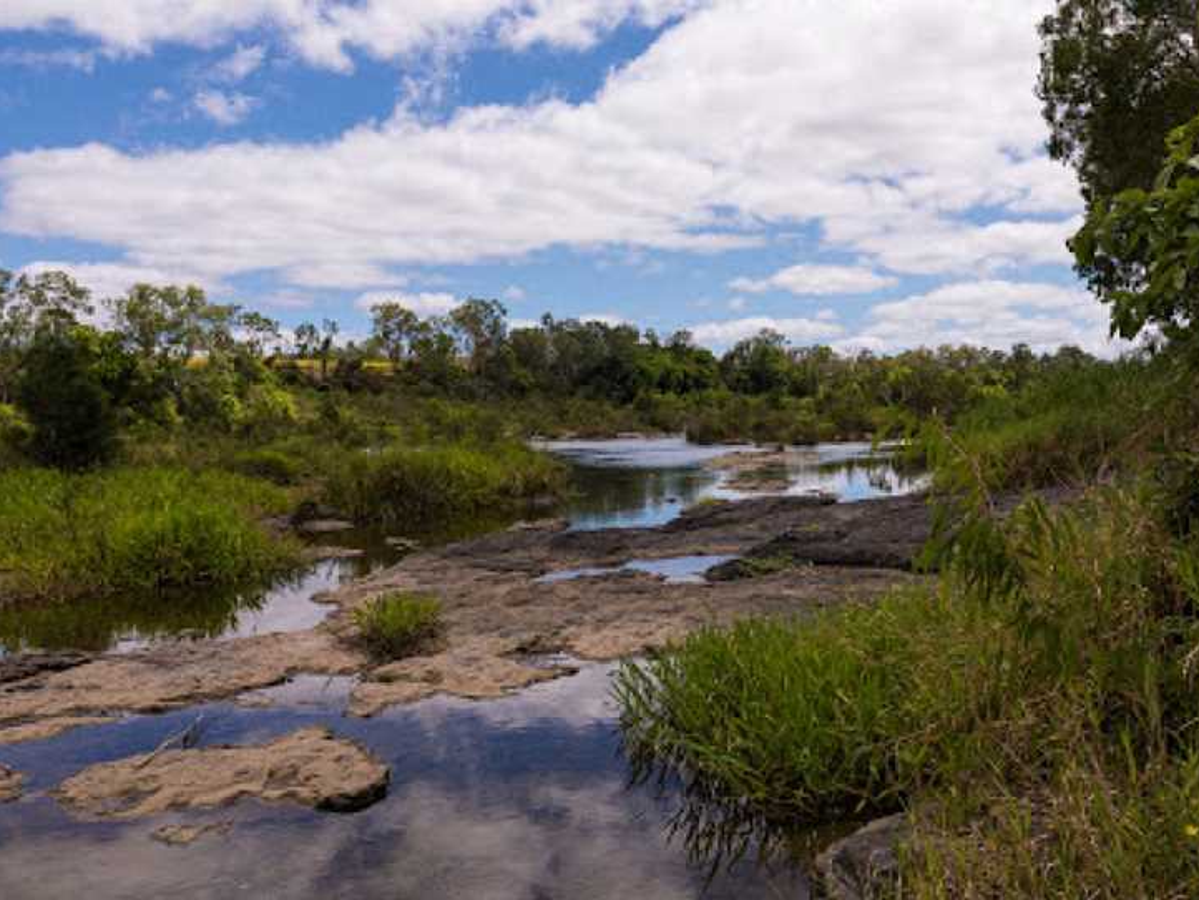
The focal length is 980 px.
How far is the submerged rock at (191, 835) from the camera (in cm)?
478.3
